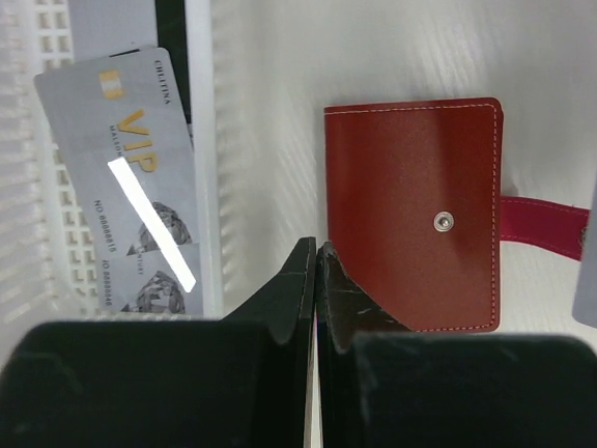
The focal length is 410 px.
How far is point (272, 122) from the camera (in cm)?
18.0
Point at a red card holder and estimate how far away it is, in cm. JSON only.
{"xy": [416, 220], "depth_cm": 17.5}
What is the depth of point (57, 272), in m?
0.193
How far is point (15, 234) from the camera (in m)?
0.180
